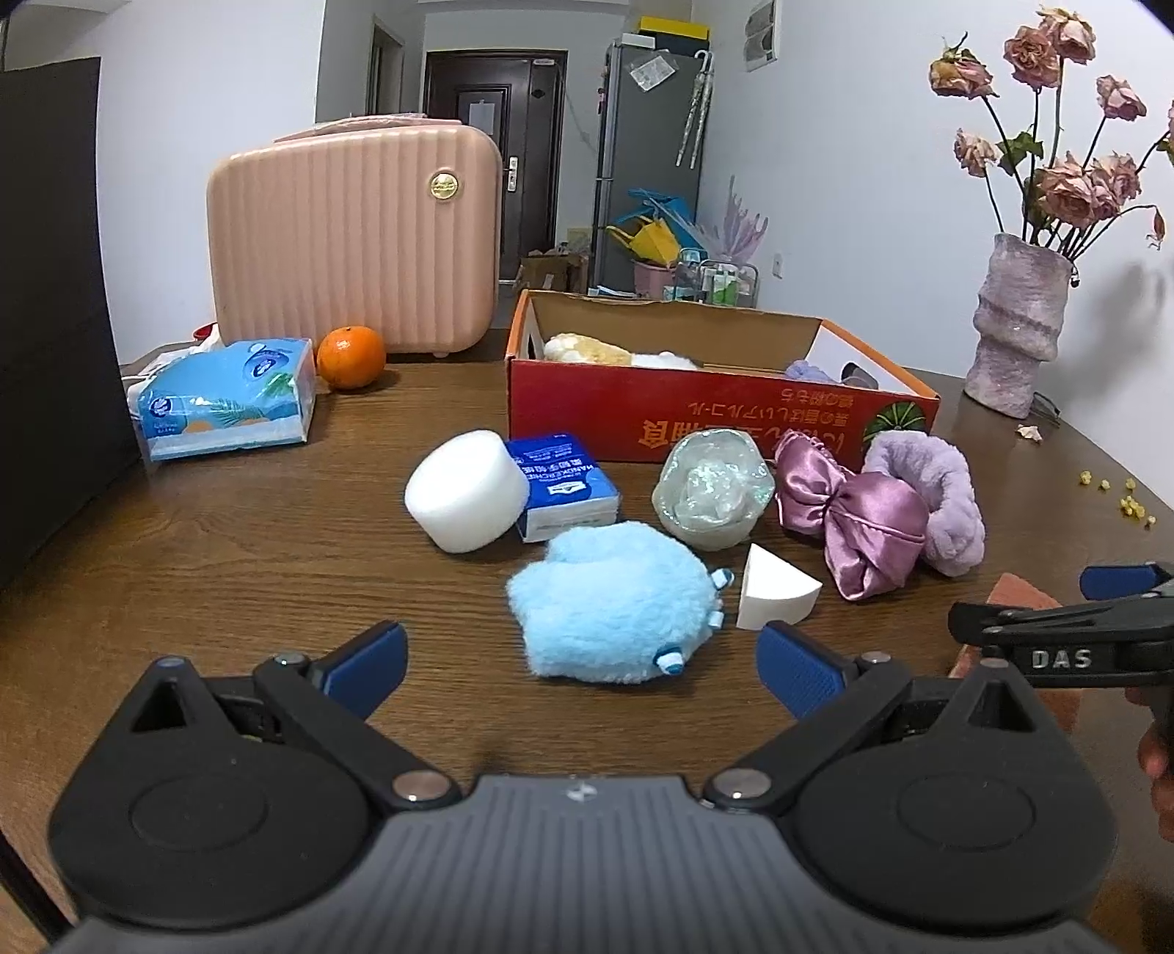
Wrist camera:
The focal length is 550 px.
In the camera's frame, with x right, y up, z backward, what is the (x, y, z) position of the tissue pack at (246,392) in mm? Answer: (-240, 70, -333)
